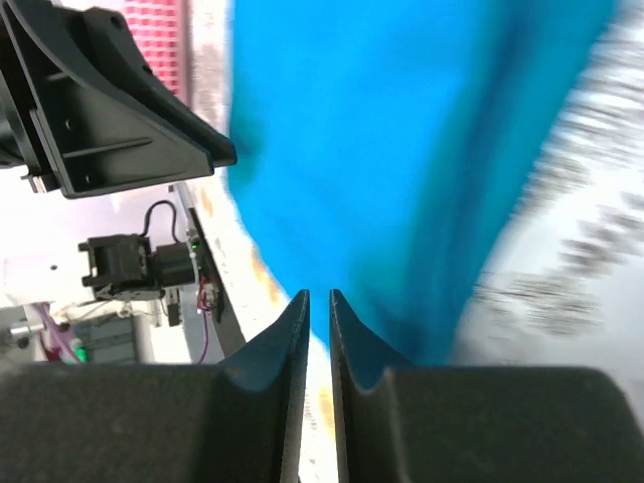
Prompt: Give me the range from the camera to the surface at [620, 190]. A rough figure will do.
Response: About 0.09 m

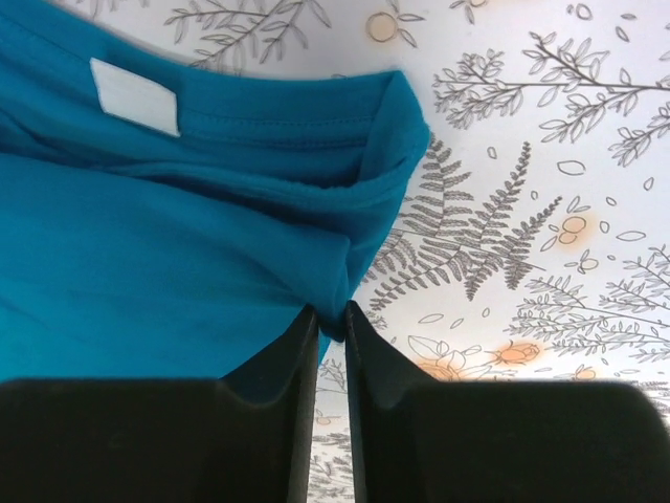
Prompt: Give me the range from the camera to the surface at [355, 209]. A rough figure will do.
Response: About 0.15 m

